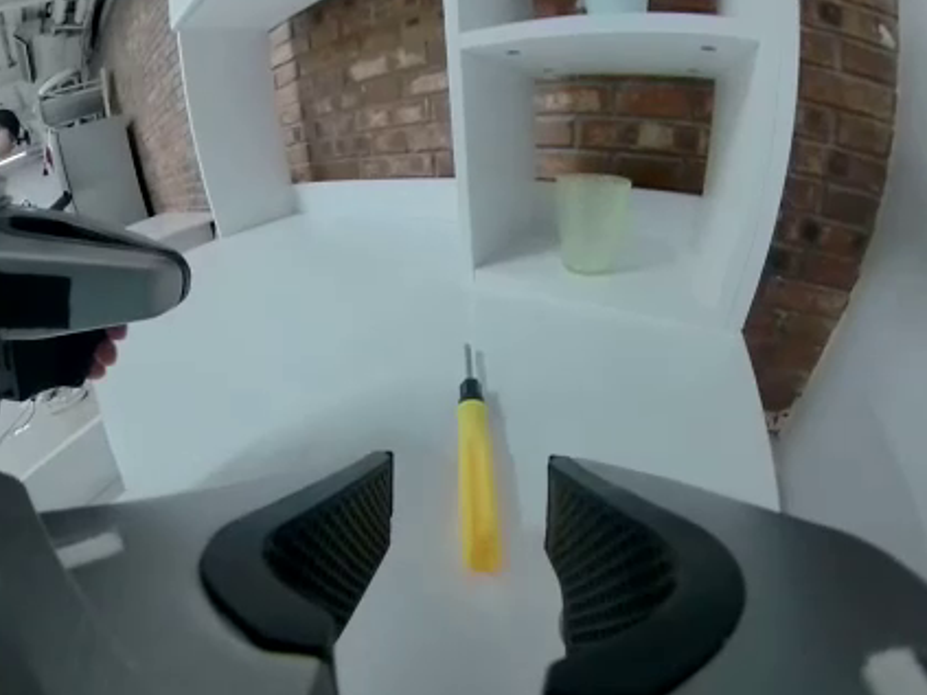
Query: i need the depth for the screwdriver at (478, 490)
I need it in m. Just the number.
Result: 0.150
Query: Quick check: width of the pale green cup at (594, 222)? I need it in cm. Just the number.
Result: 7.4
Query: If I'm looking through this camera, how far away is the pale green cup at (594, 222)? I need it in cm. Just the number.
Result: 32.4
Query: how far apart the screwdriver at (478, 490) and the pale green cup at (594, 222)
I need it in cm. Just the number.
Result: 27.4
